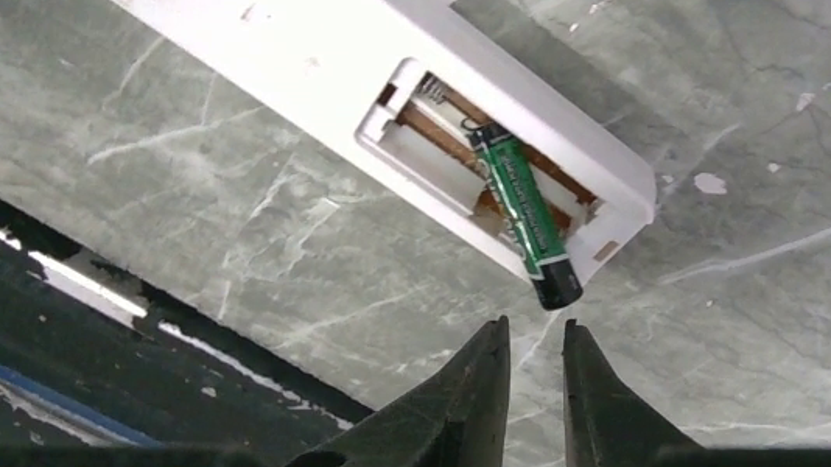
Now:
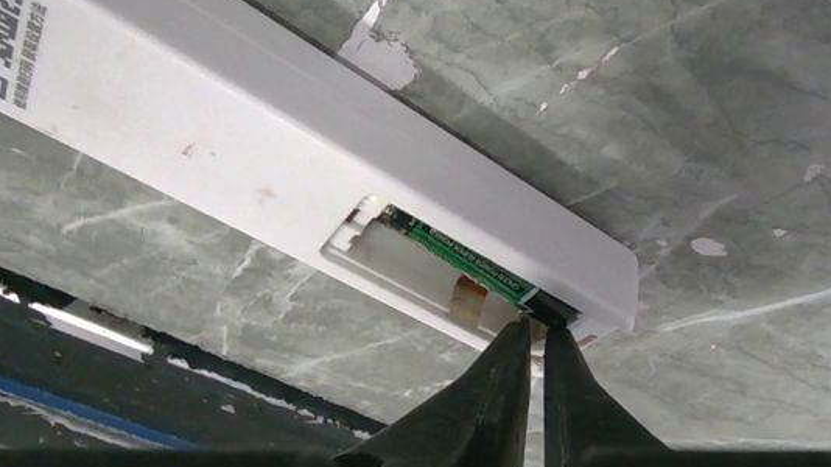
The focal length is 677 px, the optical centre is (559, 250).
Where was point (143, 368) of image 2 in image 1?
[131, 336]
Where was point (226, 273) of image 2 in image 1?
[244, 213]
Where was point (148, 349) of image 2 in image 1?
[141, 312]
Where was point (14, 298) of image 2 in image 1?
[16, 244]
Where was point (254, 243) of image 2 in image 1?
[281, 174]
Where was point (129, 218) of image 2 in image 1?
[161, 146]
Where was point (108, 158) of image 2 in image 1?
[182, 30]
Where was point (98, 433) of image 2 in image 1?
[61, 422]
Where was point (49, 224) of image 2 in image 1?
[77, 153]
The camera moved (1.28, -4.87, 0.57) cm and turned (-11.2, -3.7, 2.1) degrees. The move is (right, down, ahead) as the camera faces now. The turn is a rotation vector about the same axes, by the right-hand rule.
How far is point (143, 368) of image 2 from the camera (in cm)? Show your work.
Match in image 1: (131, 336)
Lens distortion: small
With the camera's turn undone = (131, 336) rotated by (11.2, 3.7, -2.1) degrees = (194, 217)
Parallax in y = 217 − 368 = -151 px
Pixels from centre = 217 − 250 = -33 px
Depth = (focal length × move down − pixels from centre × move ahead) / parallax = (677 × (-4.87) − (-33) × 0.57) / (-151) = (-3296.99 − (-18.81)) / (-151) = -3278.18 / (-151) = 21.7 cm
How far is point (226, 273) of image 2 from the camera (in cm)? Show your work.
Match in image 1: (244, 213)
Lens distortion: small
With the camera's turn undone = (244, 213) rotated by (11.2, 3.7, -2.1) degrees = (284, 91)
Parallax in y = 91 − 273 = -182 px
Pixels from centre = 91 − 250 = -159 px
Depth = (focal length × move down − pixels from centre × move ahead) / parallax = (677 × (-4.87) − (-159) × 0.57) / (-182) = (-3296.99 − (-90.63)) / (-182) = -3206.36 / (-182) = 17.6 cm
